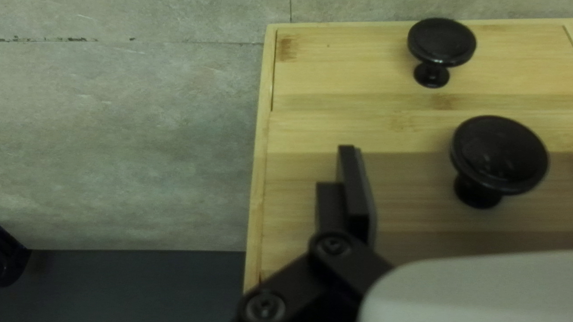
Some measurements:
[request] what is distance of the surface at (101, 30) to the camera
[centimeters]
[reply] 27.2
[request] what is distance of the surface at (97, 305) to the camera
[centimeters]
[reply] 52.6
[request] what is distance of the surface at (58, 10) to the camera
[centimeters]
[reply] 26.2
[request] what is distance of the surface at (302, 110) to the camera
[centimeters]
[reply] 21.9
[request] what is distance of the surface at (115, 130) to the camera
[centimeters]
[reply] 35.2
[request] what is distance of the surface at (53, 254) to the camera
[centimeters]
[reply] 55.2
